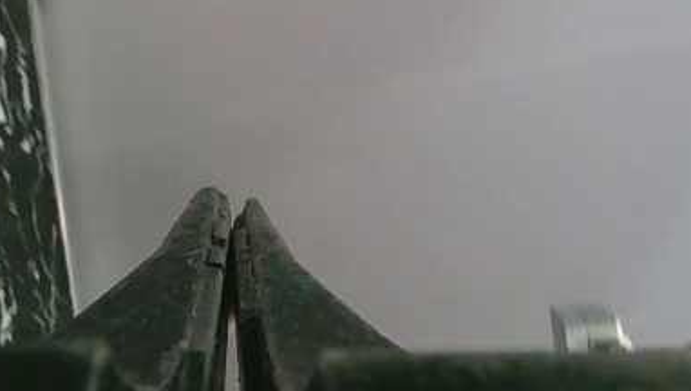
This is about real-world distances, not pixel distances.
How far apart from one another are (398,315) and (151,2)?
42.2 centimetres

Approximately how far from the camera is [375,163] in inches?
30.82

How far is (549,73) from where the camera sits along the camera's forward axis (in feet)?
2.415

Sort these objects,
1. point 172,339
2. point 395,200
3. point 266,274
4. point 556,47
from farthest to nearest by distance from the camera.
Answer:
point 395,200
point 556,47
point 266,274
point 172,339

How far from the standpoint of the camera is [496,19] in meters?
0.744

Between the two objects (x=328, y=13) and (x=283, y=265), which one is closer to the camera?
(x=283, y=265)

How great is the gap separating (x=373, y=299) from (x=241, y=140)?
0.685 ft

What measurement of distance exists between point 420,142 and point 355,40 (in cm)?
11.9

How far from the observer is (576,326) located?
350 mm

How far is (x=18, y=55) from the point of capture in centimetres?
78.3

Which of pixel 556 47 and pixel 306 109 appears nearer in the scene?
pixel 556 47

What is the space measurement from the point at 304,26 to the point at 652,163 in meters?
0.345

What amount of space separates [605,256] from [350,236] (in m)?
0.232

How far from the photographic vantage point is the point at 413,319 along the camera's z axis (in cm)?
78.4

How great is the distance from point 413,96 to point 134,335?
70.6 centimetres

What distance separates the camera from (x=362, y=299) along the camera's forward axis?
794mm

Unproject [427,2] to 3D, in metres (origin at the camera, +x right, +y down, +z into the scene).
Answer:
(0.079, -0.187, 0.759)

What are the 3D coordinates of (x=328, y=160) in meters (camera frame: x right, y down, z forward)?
(-0.019, -0.036, 0.794)

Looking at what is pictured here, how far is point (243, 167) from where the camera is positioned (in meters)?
0.816

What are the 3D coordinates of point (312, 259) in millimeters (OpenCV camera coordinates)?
(-36, 64, 804)

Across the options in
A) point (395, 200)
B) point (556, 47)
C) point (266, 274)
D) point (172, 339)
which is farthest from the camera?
point (395, 200)

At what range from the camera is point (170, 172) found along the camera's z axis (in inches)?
32.93
